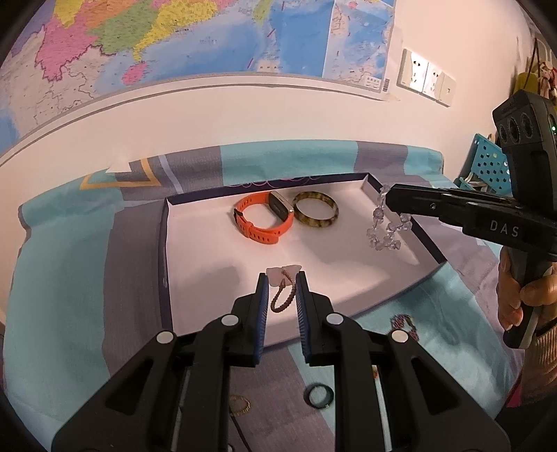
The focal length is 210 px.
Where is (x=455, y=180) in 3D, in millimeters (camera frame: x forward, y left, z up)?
(684, -763, 189)

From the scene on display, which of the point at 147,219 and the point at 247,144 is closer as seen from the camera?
the point at 147,219

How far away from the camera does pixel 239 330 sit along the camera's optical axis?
0.075 m

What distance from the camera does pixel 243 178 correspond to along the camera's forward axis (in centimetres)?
33.1

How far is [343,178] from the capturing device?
0.305 meters

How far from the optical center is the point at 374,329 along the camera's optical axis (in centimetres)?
17.1

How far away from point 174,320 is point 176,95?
272 millimetres

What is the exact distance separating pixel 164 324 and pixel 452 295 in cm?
31.6

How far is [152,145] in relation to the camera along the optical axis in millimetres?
259

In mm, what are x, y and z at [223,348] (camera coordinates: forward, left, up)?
(63, 20, -43)

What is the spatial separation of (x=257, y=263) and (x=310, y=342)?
147mm

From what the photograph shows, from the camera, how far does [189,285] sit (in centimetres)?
18.5

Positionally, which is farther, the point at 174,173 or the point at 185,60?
the point at 174,173

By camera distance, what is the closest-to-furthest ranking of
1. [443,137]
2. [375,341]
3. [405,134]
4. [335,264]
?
[375,341], [335,264], [405,134], [443,137]

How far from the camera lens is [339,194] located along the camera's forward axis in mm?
311

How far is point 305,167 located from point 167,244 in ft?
0.825

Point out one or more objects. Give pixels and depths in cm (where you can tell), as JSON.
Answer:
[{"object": "teal basket", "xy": [487, 163]}, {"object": "mottled bangle", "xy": [315, 210]}, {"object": "pale pink stone", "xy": [276, 276], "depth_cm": 13.1}, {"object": "red beaded bracelet", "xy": [403, 323]}, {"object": "orange watch", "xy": [264, 217], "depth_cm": 25.9}, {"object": "clear bead bracelet", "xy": [383, 226]}]

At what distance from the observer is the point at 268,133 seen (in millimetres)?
319
